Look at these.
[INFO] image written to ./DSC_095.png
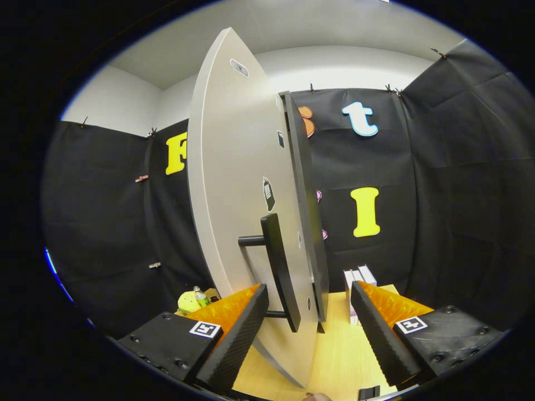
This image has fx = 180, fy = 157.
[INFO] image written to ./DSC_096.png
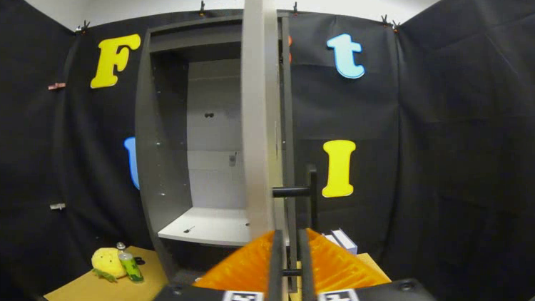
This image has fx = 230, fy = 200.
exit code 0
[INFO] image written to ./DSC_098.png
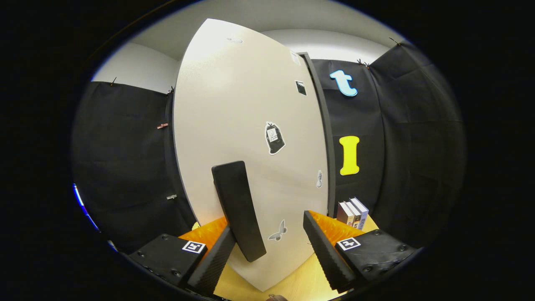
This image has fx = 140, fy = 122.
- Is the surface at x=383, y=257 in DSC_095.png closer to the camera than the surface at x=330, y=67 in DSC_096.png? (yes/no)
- No
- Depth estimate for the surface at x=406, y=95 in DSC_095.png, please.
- About 80.8 centimeters
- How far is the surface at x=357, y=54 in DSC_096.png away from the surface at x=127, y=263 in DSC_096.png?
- About 82.9 centimeters
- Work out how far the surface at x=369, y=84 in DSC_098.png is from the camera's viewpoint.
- About 89.4 centimeters
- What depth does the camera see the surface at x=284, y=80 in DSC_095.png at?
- About 117.6 centimeters
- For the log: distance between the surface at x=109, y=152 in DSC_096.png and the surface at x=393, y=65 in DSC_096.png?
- About 87.4 centimeters
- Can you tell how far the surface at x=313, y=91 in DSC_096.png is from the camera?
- About 54.6 centimeters
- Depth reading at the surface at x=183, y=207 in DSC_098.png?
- About 94.2 centimeters
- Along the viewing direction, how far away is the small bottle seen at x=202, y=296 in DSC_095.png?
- About 74.2 centimeters
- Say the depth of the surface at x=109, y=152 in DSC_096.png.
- About 57.8 centimeters
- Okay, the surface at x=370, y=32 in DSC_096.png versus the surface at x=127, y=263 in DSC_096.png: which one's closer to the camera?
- The surface at x=127, y=263 in DSC_096.png
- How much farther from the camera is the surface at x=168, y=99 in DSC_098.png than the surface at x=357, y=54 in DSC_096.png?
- 44.2 centimeters
